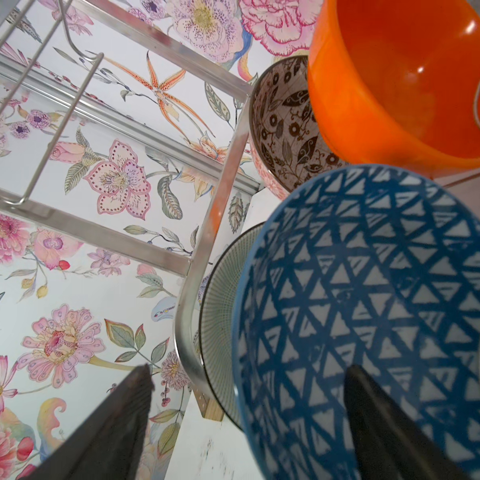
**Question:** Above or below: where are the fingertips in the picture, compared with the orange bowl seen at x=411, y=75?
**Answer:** In the picture, the fingertips are below the orange bowl seen at x=411, y=75.

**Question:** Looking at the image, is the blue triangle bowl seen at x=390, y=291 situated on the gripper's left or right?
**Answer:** It's right for the blue triangle bowl seen at x=390, y=291.

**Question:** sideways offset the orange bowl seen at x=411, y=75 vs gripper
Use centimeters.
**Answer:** Roughly 10.1 centimeters right for the orange bowl seen at x=411, y=75.

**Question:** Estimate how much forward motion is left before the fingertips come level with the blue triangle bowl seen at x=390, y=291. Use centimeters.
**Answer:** 4.6 centimeters from the fingertips.

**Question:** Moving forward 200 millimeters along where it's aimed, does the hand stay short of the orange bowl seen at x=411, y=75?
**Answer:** nope

